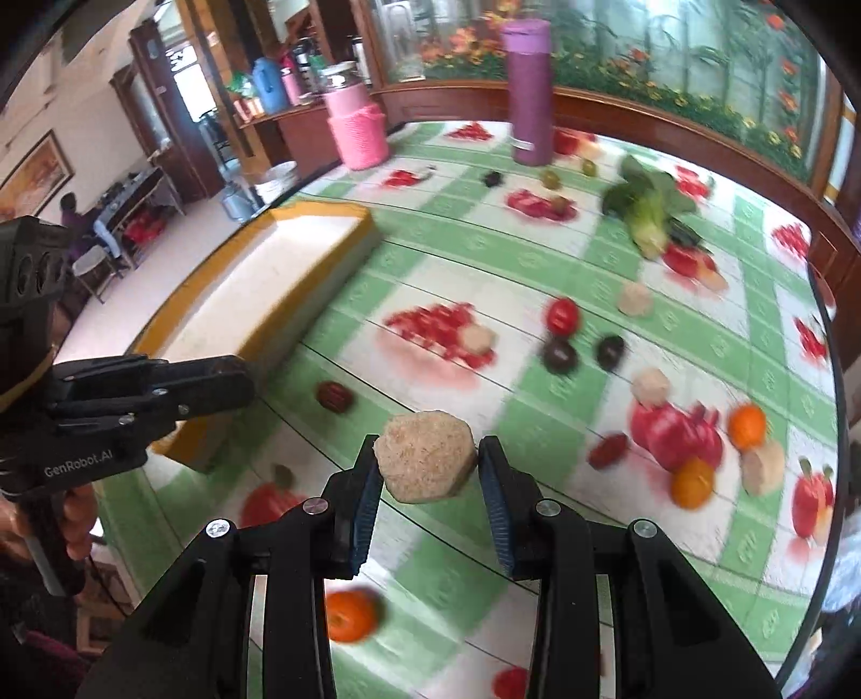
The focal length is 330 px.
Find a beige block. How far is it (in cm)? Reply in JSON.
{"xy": [425, 463], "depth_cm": 10.0}
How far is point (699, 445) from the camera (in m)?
0.168
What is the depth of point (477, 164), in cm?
41.4
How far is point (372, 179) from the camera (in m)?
0.434
